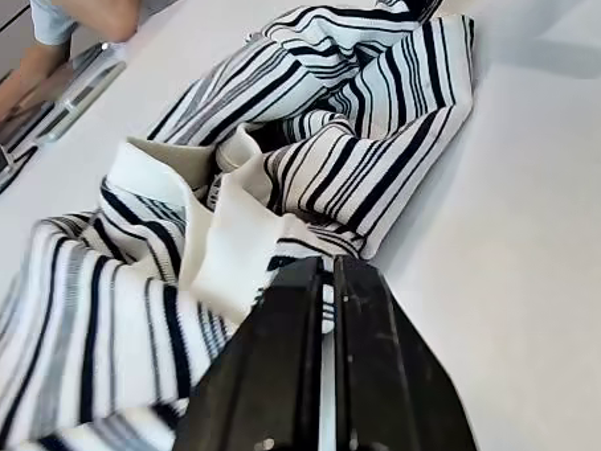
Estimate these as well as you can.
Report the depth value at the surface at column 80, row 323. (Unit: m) about 0.167 meters
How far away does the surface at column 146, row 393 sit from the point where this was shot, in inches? about 5.2 inches
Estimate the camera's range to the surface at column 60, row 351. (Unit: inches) about 6.5 inches
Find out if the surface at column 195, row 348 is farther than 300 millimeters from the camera no
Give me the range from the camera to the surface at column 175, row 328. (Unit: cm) about 13.9 centimeters
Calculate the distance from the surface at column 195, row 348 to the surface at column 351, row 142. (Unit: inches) about 3.8 inches
